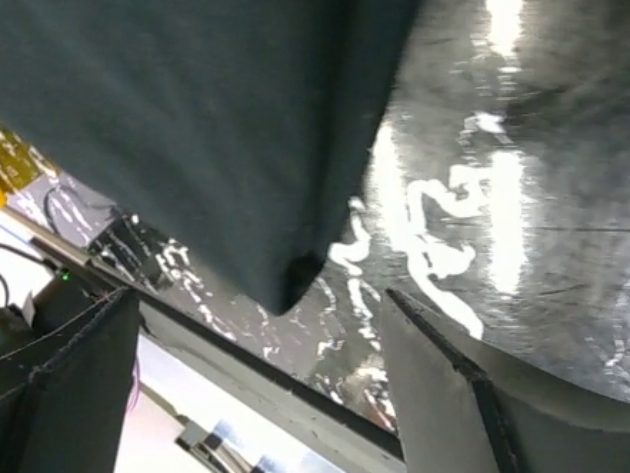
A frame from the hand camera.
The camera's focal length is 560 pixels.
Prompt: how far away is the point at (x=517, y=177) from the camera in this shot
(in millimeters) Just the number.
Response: 143

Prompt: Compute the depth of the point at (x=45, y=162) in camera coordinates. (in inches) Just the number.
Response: 15.4

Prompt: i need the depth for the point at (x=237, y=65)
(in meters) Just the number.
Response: 0.154

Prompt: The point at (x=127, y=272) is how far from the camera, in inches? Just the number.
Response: 19.0

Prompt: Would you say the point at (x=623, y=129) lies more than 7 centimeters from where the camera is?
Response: Yes

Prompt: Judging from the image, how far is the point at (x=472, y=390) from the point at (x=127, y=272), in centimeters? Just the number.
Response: 43.7

